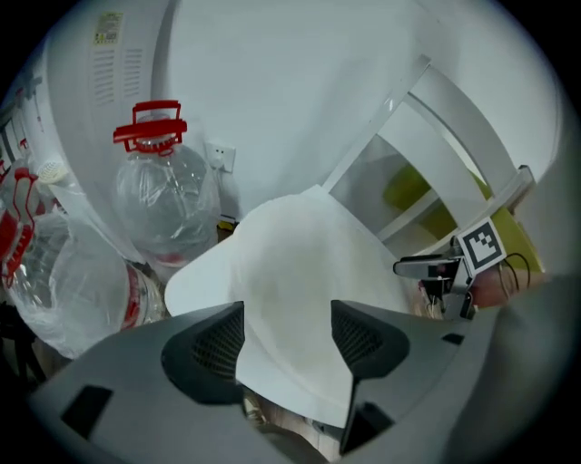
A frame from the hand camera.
(1) Is the spot at pixel (332, 123) in excess of 30in from the lens? Reply YES or NO.
Solution: NO
(2) For this image, determine the depth of the spot at pixel (322, 153). Report lengths in inches.
Solution: Its depth is about 14.7in.
(3) What distance separates the spot at pixel (357, 266) from the camera, in inches?
Solution: Close to 9.5in.
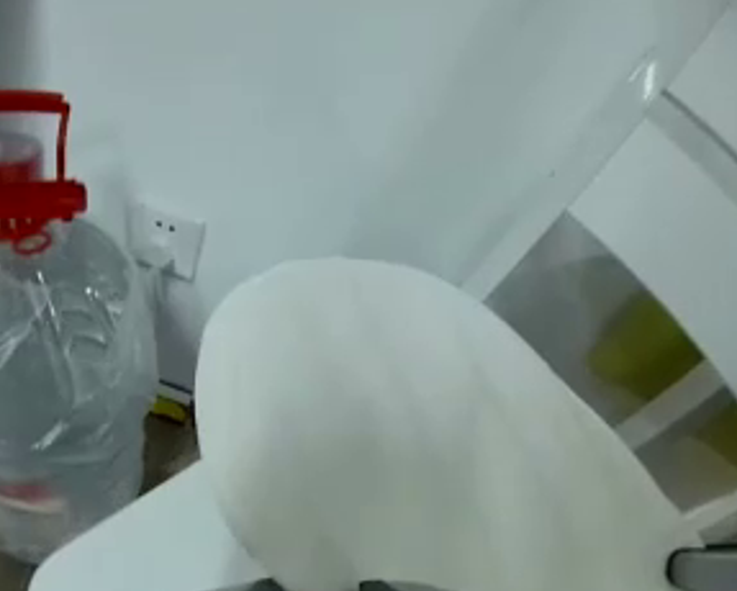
(4) Is the spot at pixel (322, 127) in excess of 7in from the lens? Reply YES or NO.
Solution: YES
(5) For this image, determine the depth of the spot at pixel (62, 502). Report lengths in inches.
Solution: Its depth is about 11.4in.
(6) What distance separates the spot at pixel (160, 196) from the camera, in inches?
Solution: Close to 16.9in.
